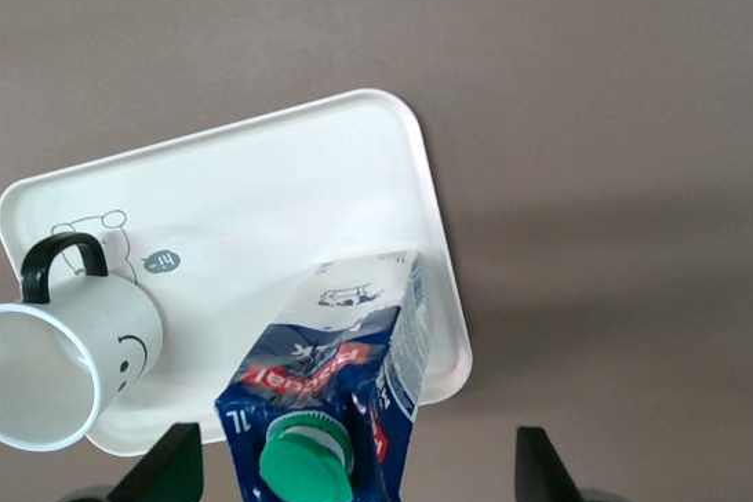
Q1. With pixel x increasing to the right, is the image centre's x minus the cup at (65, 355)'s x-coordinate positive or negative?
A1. positive

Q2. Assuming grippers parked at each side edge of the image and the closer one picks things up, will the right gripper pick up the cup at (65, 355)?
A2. no

